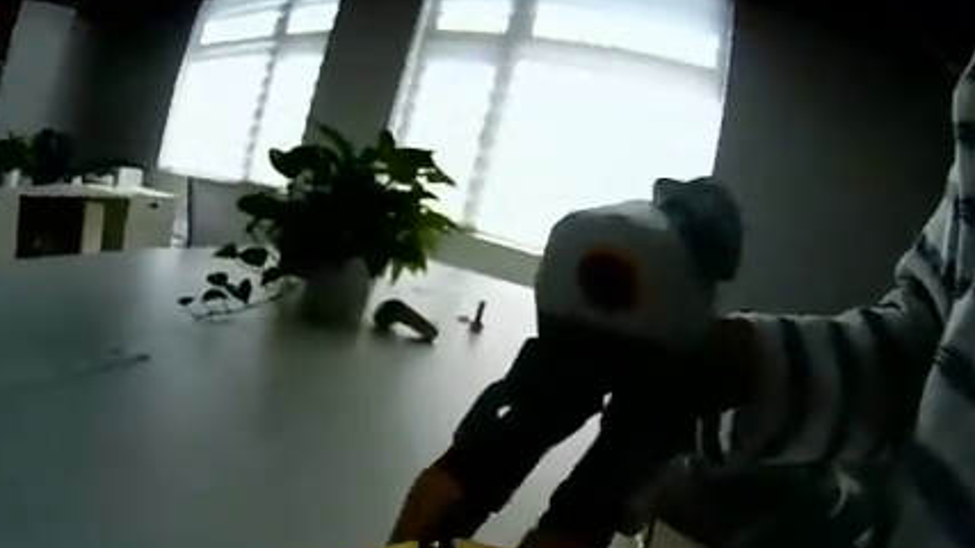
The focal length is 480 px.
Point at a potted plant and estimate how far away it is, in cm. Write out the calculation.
Position in the image: (350, 220)
Edge pixels: (299, 288), (394, 143)
Size in the image = sqrt((394 - 299)^2 + (288 - 143)^2) = 173 px
Actual size: about 31.8 cm
Depth = focal length * actual size / size in the image = 480 * 31.8 / 173 = 88.2 cm
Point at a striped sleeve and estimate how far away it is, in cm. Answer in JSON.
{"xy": [841, 377], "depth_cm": 20.8}
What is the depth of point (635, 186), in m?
2.155
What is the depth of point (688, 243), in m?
0.165
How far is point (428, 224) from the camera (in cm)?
82.9
